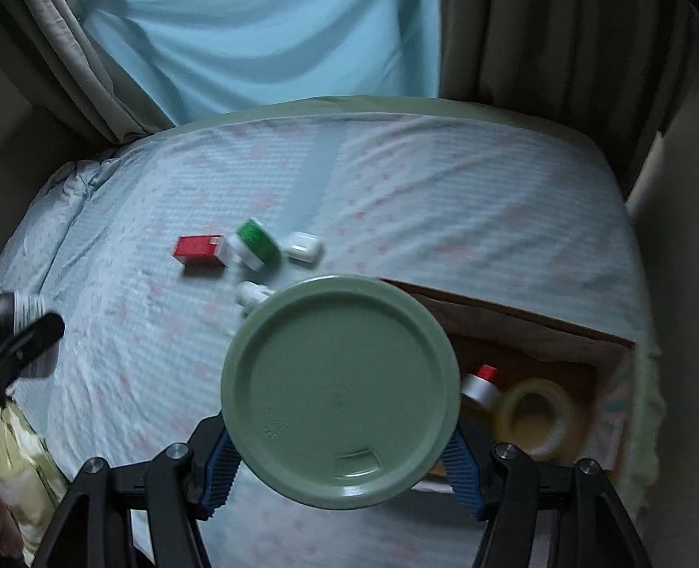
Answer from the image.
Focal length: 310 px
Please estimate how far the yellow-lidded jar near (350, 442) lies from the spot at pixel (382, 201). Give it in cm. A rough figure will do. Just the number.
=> No yellow-lidded jar in view
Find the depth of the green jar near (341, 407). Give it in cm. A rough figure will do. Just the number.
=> 9
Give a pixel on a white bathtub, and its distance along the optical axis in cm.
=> White bathtub not visible
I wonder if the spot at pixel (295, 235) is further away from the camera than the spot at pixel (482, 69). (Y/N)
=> N
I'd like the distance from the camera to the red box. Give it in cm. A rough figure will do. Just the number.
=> 44
